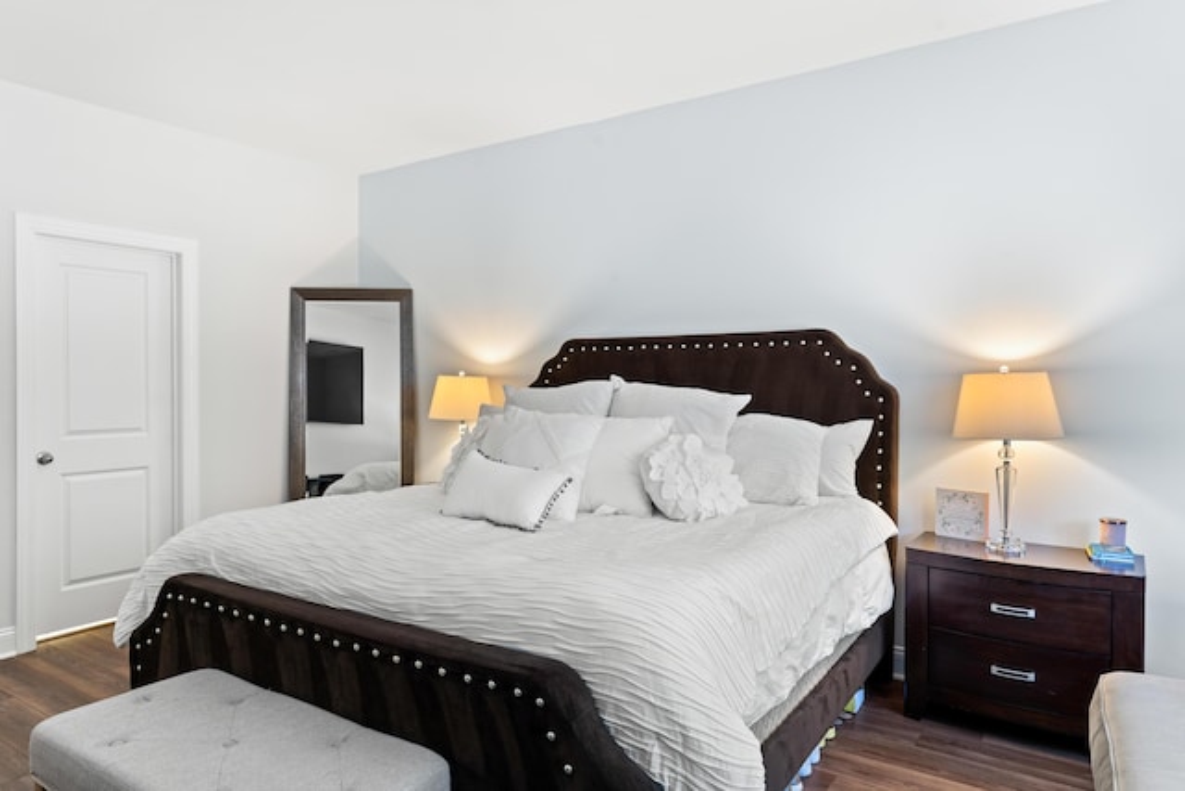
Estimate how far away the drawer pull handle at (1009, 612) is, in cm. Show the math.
Edges: (988, 607), (1036, 615)
Real size: about 16.4 cm
Apparent size = sqrt((1036 - 988)^2 + (615 - 607)^2) = 49 px
Focal length: about 740 px
Depth = focal length * real size / apparent size = 740 * 16.4 / 49 = 247.7 cm
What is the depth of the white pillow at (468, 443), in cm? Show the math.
Edges: (499, 406), (441, 492)
Real size: about 43.7 cm
Apparent size = sqrt((499 - 441)^2 + (492 - 406)^2) = 104 px
Depth = focal length * real size / apparent size = 740 * 43.7 / 104 = 310.9 cm
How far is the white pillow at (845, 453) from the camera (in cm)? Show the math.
Edges: (850, 421), (834, 496)
Real size: about 31.2 cm
Apparent size = sqrt((850 - 834)^2 + (496 - 421)^2) = 77 px
Depth = focal length * real size / apparent size = 740 * 31.2 / 77 = 299.8 cm
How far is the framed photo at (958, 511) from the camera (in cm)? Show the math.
Edges: (934, 515), (988, 515)
Real size: about 20.9 cm
Apparent size = 988 - 934 = 54 px
Depth = focal length * real size / apparent size = 740 * 20.9 / 54 = 286.4 cm
